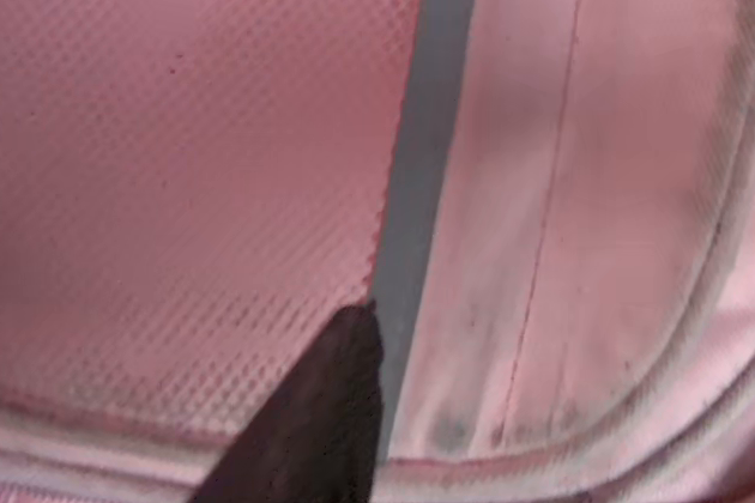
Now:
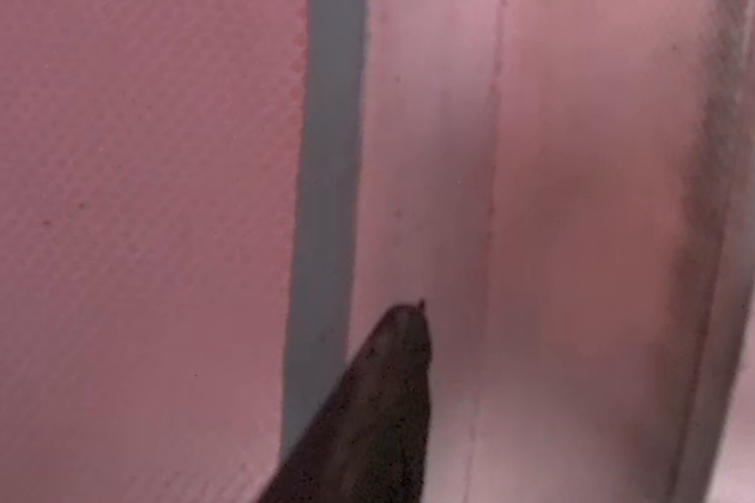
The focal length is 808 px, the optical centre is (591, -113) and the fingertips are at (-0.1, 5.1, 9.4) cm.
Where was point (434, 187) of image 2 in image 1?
[534, 17]
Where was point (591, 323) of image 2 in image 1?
[651, 120]
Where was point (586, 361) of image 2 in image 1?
[646, 149]
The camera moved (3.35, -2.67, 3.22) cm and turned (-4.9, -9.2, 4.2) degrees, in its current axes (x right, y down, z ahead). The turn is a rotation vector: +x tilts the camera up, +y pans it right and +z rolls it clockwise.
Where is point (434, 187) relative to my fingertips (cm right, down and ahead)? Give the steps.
Match in image 1: (534, 17)
Lens distortion: small
Corrected for the turn = (534, 17) rotated by (4.9, 9.2, -4.2) degrees = (671, -54)
Disparity in y = -54 − 187 = -241 px
Pixels from centre = -54 − (-113) = 59 px
Depth = (focal length × move down − pixels from centre × move ahead) ÷ disparity = (808 × (-2.67) − 59 × 3.22) ÷ (-241) = (-2157.36 − 189.98) ÷ (-241) = -2347.34 ÷ (-241) = 9.7 cm
Right of the camera ≈ -1.9 cm
Down from the camera ≈ 3.4 cm
From the fingertips = (right, down, depth) − fingertips = (-1.9, 3.4, 9.7) − (-0.1, 5.1, 9.4) = (-1.8, -1.7, 0.3) cm
If I closed now, would that point be between the fingertips? maybe
